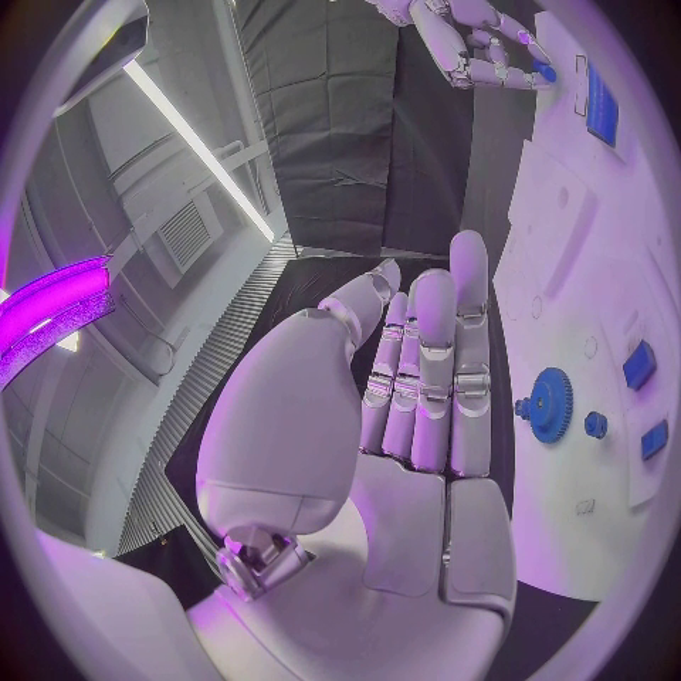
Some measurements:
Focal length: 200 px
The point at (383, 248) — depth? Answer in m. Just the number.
1.35
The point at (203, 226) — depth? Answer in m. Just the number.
1.84
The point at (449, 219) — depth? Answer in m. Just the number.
0.95
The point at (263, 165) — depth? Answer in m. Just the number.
2.17
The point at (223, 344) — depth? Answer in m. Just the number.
1.42
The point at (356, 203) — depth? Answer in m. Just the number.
1.11
